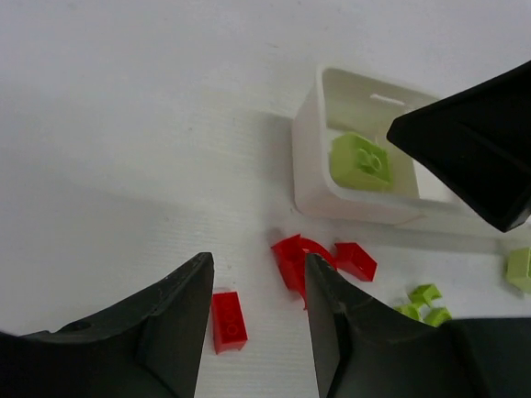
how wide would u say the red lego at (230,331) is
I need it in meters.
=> 0.02 meters
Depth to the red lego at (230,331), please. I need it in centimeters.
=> 21 centimeters
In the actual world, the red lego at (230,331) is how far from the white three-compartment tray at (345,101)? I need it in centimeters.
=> 18 centimeters
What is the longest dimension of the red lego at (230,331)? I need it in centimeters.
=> 3 centimeters
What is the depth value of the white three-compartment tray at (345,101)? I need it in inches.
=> 10 inches
